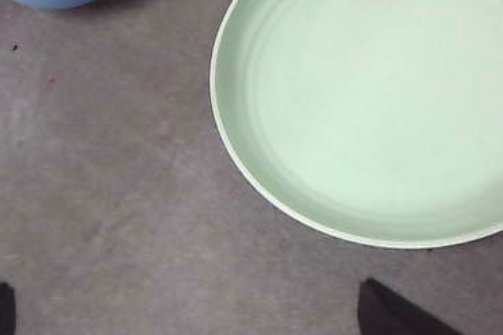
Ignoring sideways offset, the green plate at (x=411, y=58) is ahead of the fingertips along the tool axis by 0.228 metres.
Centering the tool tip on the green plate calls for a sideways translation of 0.123 metres to the right.
